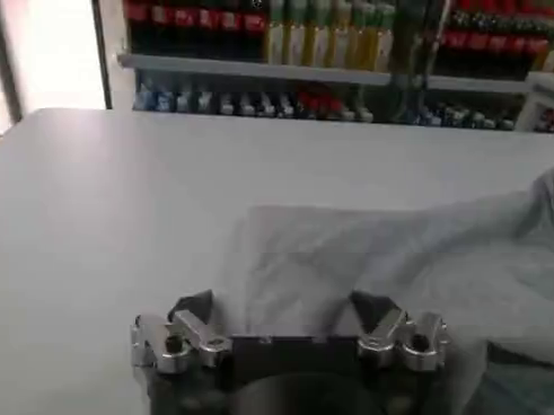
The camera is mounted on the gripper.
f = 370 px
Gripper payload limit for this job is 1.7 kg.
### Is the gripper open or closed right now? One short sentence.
The gripper is open, with its two fingers apart.

### What distance separates the spot at 267,35 from the camera? Round it.
119 cm

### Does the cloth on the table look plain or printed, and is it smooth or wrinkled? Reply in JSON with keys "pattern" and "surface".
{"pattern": "plain", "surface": "wrinkled"}

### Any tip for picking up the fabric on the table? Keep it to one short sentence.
Pinch a raised fold or an edge and lift slowly so it doesn't slip or bunch up.

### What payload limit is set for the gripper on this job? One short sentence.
The gripper payload limit is 1.7 kg.

### Please report the distance between the lens and the spot located at 431,271. Round it.
28 cm

